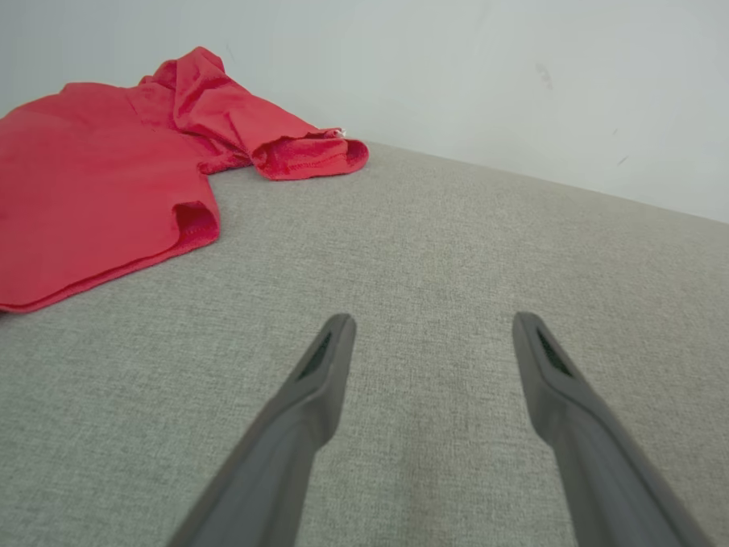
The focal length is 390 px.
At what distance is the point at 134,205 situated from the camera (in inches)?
9.71

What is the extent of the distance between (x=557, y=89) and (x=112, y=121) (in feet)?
1.706

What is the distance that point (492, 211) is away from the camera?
12.07 inches

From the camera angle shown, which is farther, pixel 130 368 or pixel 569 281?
pixel 569 281

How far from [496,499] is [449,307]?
0.099 metres

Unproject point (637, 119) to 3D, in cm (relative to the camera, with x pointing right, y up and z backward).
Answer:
(39.5, 22.7, -52.6)

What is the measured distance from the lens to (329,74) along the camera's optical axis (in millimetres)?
574

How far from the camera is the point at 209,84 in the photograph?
0.386 m

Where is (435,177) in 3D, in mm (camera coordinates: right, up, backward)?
(64, 86, -351)

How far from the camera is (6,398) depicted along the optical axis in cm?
16.4

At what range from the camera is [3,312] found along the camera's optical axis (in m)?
0.195

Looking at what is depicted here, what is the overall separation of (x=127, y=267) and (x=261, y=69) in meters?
0.466

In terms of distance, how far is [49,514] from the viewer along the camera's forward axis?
135 millimetres

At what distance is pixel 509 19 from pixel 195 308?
52.6cm

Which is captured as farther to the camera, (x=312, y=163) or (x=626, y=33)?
(x=626, y=33)

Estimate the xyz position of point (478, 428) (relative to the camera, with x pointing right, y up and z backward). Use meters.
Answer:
(0.049, -0.066, -0.161)

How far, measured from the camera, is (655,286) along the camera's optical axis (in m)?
0.246

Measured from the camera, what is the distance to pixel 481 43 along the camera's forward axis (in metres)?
0.516

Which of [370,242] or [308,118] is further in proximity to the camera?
[308,118]

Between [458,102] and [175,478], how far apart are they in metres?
0.561

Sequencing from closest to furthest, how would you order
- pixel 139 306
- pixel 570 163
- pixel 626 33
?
pixel 139 306 < pixel 626 33 < pixel 570 163

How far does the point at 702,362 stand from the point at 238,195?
12.16 inches

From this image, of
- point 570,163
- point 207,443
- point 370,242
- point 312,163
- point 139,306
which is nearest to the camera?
point 207,443
